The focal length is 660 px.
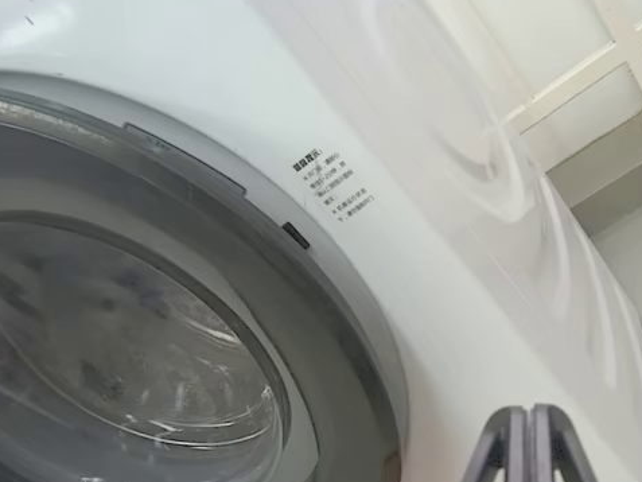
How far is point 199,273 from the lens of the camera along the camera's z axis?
17.21 inches

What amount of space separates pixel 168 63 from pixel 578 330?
36.5cm

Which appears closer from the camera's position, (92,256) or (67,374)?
(92,256)

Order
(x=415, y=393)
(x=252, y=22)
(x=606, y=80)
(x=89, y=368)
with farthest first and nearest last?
(x=606, y=80)
(x=89, y=368)
(x=415, y=393)
(x=252, y=22)

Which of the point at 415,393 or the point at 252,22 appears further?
the point at 415,393

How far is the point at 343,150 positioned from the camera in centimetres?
41.6

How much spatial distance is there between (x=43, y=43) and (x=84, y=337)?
9.56 inches

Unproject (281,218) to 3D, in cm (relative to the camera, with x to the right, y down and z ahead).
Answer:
(-2.2, -1.2, 41.6)

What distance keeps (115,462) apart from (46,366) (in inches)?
4.34

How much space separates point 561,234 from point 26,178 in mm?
478

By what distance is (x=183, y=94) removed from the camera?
426mm

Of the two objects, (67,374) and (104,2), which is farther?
(67,374)

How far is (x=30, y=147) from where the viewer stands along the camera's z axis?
41.2cm

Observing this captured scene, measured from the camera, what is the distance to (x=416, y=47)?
0.60 meters

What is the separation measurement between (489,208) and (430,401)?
0.532 feet

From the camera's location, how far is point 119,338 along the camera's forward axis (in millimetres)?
577

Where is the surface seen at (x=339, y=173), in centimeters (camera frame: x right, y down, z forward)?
(1.1, -4.1, 42.3)

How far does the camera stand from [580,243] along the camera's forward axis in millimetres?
718

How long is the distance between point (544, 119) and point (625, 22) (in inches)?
8.67

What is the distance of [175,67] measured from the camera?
420 mm

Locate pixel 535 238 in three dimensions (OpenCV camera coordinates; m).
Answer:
(0.188, -0.004, 0.580)

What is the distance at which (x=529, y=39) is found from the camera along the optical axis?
118.9cm

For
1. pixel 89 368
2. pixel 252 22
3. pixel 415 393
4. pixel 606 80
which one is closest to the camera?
pixel 252 22
